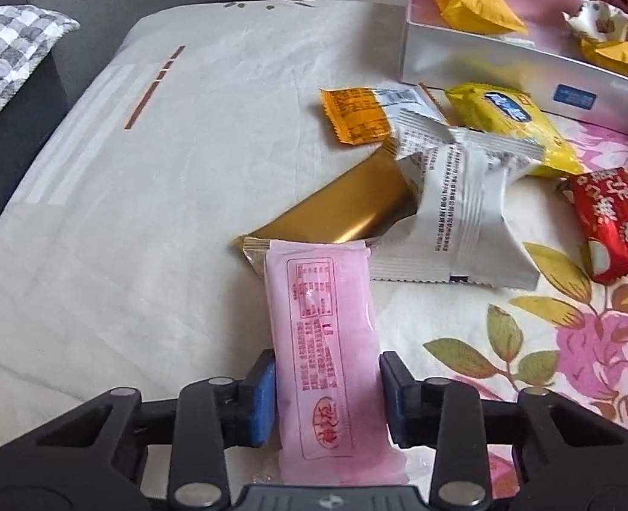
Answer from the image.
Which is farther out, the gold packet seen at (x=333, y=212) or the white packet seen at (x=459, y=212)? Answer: the gold packet
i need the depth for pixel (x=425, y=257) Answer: roughly 18.0cm
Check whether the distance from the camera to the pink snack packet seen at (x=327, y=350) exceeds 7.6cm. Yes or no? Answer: yes
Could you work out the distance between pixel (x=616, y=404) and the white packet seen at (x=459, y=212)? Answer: roughly 10.9cm
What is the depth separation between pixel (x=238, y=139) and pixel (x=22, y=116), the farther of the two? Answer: roughly 5.9cm
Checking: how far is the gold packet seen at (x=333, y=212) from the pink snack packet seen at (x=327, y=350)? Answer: roughly 8.1cm
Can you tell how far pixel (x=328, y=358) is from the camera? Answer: roughly 13.9cm
